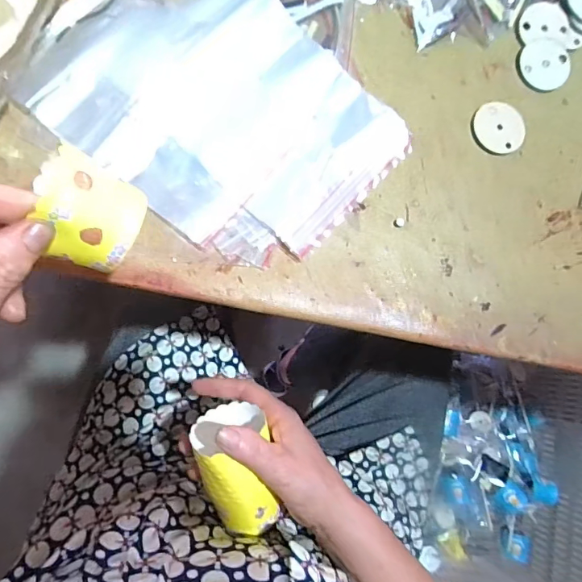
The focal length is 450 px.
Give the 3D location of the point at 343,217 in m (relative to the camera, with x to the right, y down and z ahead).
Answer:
(0.040, -0.056, 0.338)

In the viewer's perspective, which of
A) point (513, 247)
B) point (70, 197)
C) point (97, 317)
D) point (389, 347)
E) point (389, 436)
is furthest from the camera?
point (97, 317)

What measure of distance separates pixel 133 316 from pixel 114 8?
30.92 inches

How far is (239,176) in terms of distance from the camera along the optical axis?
324 millimetres

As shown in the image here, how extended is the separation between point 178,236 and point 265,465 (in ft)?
0.561

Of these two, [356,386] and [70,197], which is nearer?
[70,197]

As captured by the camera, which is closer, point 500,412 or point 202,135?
point 202,135

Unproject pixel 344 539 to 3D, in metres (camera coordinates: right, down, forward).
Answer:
(0.039, 0.183, 0.330)

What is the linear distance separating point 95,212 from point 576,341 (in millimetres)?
349

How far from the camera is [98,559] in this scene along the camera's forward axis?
0.277m

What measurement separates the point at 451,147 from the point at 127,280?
0.265 m

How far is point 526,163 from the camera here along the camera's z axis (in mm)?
360

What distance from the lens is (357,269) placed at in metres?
0.335

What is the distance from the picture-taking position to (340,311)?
0.327m

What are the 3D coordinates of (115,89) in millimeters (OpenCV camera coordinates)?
(-125, -144, 320)

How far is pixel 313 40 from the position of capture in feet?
1.117

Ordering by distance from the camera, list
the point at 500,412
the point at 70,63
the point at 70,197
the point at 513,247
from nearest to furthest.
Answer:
the point at 70,197 < the point at 70,63 < the point at 513,247 < the point at 500,412

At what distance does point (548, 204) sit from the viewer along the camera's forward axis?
1.170 ft

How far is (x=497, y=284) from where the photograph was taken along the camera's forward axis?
347 millimetres

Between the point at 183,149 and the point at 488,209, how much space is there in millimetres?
239

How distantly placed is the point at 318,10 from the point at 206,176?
16.0 cm

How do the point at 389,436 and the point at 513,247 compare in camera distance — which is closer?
the point at 513,247

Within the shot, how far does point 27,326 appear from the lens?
948mm
